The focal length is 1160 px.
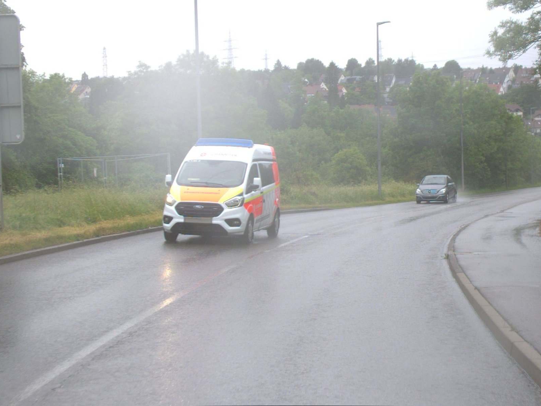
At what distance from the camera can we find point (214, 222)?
26.0 m

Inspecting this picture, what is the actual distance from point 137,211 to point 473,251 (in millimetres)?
11137

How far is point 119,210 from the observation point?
30425mm

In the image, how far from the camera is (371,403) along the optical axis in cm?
803

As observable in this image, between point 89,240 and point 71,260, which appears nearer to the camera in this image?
point 71,260

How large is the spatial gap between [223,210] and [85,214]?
3.76 meters

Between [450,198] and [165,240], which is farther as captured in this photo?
[450,198]

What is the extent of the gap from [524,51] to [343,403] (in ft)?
101

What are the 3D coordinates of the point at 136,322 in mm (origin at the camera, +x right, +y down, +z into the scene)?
(-1423, 1254, 12288)

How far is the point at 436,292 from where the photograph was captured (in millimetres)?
16348

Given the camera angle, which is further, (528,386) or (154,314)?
(154,314)

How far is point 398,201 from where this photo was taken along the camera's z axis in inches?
2535

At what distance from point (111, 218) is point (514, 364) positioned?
20340mm

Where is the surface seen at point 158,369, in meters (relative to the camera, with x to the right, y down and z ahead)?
(-0.92, 1.35, 9.52)

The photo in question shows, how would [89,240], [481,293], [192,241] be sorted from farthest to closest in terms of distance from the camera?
[192,241]
[89,240]
[481,293]

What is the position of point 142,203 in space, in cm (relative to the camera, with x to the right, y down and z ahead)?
(-360, 1, 3259)

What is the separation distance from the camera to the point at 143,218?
30.7m

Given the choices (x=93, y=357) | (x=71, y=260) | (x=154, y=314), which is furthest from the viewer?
(x=71, y=260)

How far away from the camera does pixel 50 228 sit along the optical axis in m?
24.9

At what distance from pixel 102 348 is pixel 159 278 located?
737 centimetres

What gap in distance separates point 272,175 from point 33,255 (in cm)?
884

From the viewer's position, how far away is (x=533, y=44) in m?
36.7

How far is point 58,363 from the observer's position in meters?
9.51
